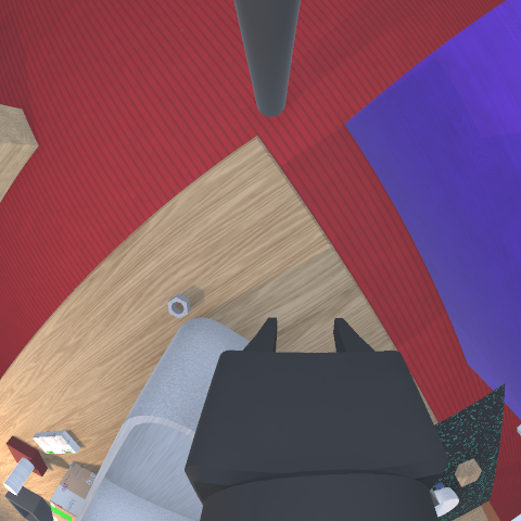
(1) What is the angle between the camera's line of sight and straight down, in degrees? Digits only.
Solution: 14
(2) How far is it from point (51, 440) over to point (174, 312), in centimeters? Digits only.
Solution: 31.3
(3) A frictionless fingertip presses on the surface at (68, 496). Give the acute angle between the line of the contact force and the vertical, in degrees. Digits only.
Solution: 90
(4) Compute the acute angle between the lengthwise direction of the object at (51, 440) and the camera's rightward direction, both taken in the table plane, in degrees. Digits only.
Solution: 23
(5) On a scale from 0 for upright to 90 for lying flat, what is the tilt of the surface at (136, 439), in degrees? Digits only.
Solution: 90
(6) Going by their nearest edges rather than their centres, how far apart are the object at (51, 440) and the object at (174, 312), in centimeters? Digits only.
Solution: 27.6
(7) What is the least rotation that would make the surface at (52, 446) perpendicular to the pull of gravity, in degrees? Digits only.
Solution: 0
